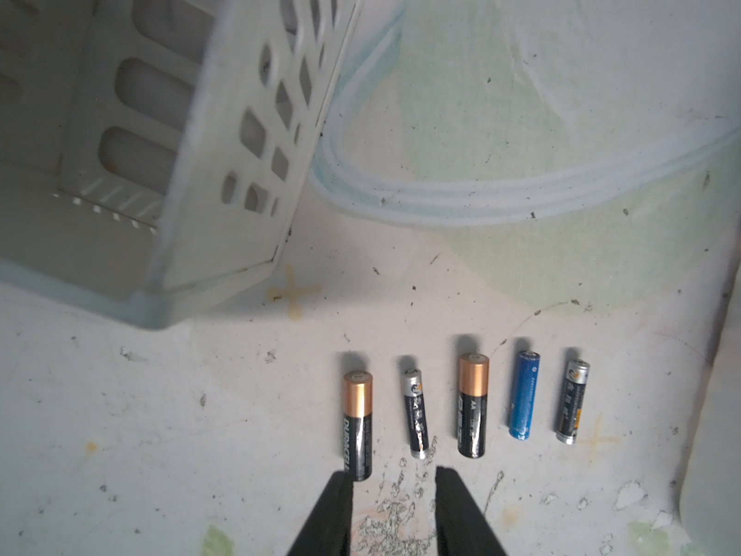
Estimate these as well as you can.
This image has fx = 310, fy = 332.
Operator: Sideways move to line up with the blue battery at (528, 360), please. [centimeters] Return JSON. Count right as positive.
Robot: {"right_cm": 6.6}
Operator: If the end effector travels 2.7 cm straight along where it's pointed, does it stop short of the copper-topped battery at (473, 362)? Return JSON.
Robot: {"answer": true}
Operator: So how far away from us is the blue battery at (528, 360) in this picture, in centimeters? Return JSON.
Robot: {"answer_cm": 15.4}
Operator: am I lined up on the copper-topped battery at (473, 362) to within 2 cm
Return JSON.
Robot: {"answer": false}
